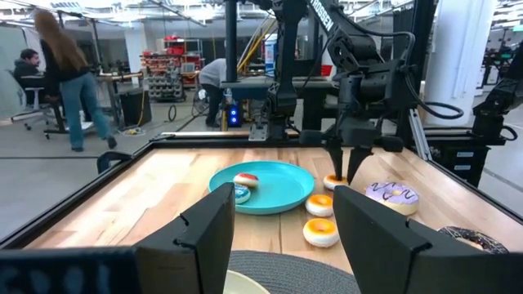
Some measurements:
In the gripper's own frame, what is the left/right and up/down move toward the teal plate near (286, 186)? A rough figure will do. 0.03 m right, 0.18 m down.
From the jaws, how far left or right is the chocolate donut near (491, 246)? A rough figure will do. 0.25 m right.
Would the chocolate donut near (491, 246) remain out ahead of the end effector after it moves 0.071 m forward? Yes.
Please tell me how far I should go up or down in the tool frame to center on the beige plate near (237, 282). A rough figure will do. 0.16 m down.
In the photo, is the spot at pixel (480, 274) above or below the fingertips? Below.
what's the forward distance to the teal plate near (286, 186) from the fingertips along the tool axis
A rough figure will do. 0.34 m.
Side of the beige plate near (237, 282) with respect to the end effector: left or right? Left.
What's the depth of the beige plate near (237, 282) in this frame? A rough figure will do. 0.27 m.
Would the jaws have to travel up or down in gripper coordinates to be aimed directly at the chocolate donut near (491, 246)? Down.
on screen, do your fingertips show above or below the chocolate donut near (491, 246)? Above.
